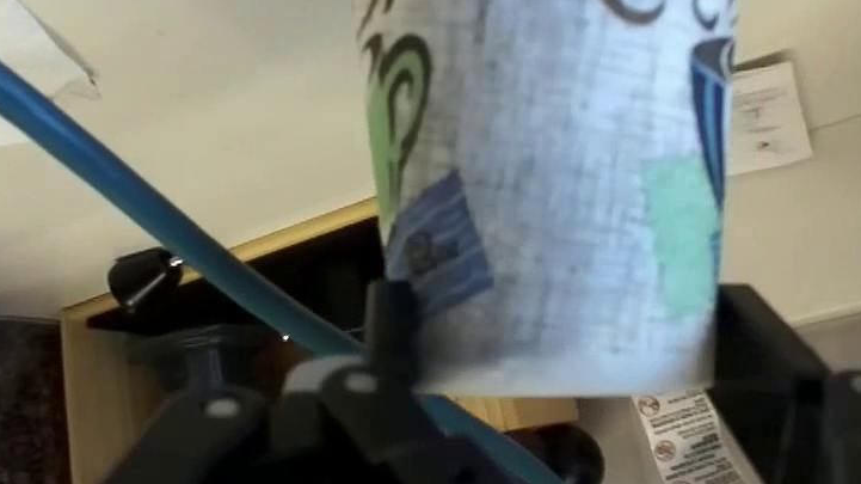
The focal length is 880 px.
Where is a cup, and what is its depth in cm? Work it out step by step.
Location: (557, 117)
Opposite edges: (368, 102), (729, 102)
Span in the image = 729 - 368 = 361 px
True span: about 6.5 cm
Depth = focal length * true span / span in the image = 880 * 6.5 / 361 = 15.8 cm
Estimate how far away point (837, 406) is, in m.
0.118
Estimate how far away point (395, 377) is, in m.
0.127
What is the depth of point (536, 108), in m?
0.146
